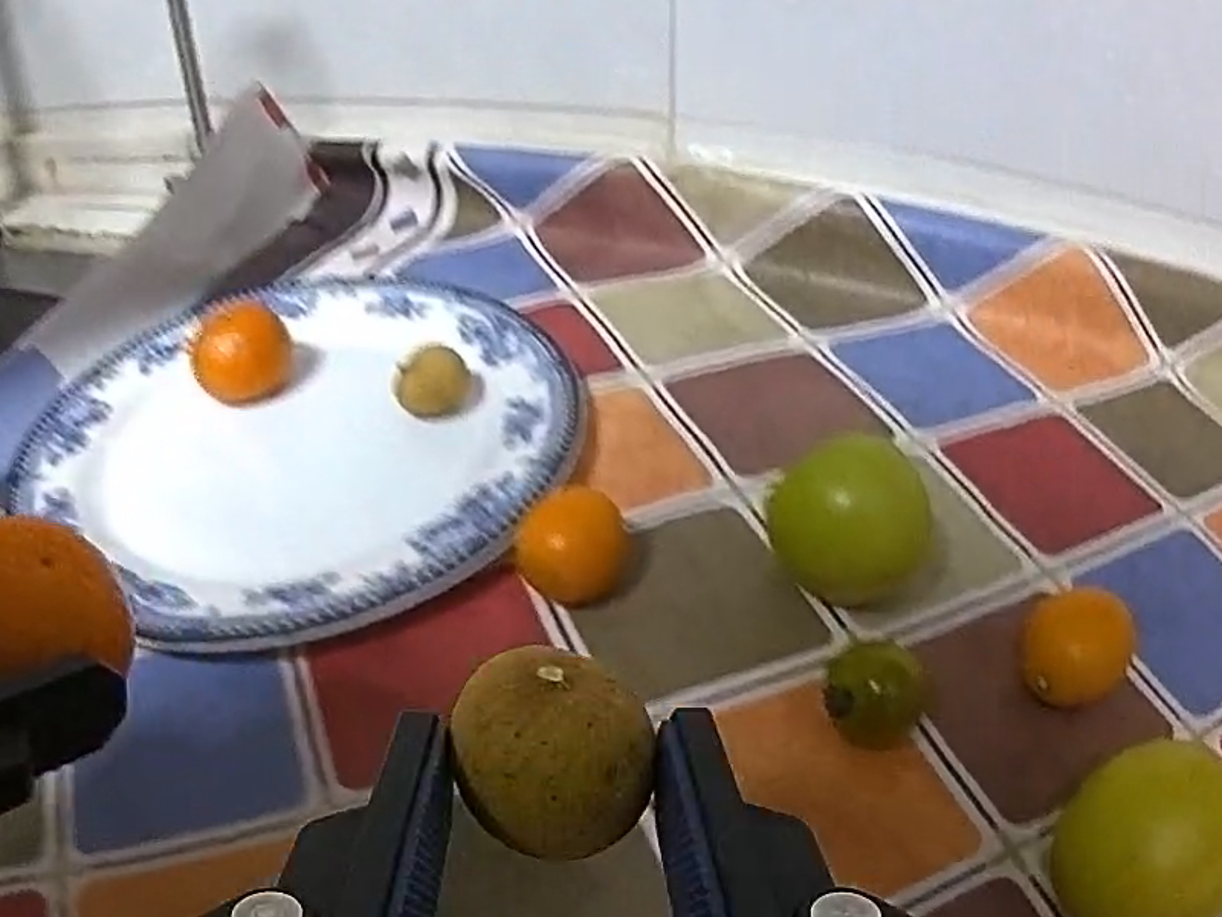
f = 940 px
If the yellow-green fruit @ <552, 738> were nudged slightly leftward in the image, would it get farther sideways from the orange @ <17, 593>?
No
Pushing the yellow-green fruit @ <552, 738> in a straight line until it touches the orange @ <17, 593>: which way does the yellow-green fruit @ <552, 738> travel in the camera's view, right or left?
Left
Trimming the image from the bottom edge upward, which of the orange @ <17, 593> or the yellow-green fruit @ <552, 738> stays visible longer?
The orange
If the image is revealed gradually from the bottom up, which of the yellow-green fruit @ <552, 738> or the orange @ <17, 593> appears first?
The yellow-green fruit
